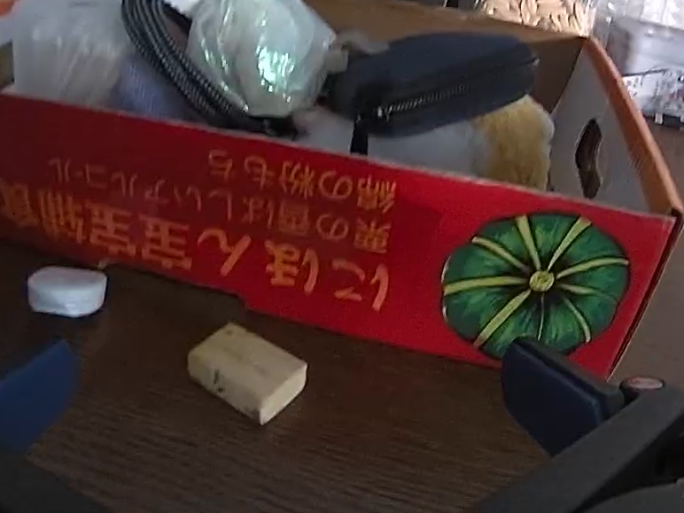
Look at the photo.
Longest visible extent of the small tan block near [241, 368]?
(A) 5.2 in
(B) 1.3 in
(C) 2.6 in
(B) 1.3 in
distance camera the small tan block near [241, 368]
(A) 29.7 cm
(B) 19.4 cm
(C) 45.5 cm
(B) 19.4 cm
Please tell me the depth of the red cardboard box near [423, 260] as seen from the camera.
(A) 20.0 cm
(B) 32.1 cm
(A) 20.0 cm
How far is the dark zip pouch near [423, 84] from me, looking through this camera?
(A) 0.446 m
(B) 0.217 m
(B) 0.217 m
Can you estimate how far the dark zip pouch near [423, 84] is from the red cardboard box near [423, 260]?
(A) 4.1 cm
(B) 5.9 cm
(B) 5.9 cm
